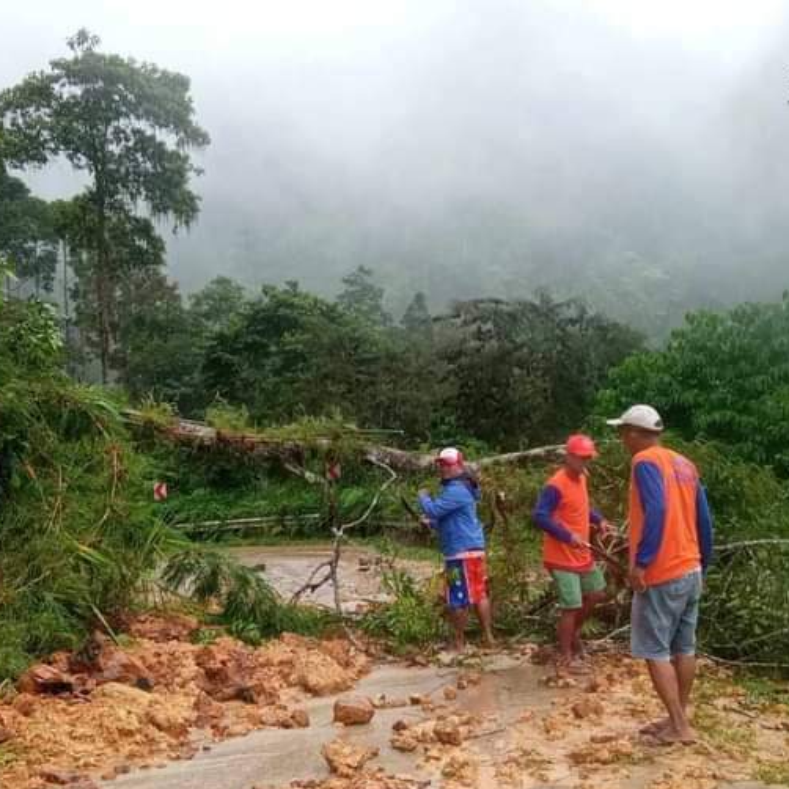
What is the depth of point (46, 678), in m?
6.043
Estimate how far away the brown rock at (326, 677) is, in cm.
678.1
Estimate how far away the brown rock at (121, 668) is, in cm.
633.2
